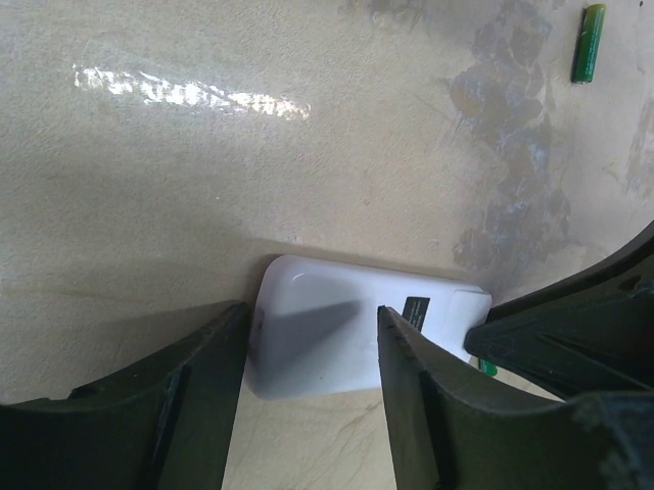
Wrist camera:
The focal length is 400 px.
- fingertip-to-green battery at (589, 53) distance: 23 cm
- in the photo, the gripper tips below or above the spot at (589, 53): below
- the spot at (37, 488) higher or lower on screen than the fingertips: lower
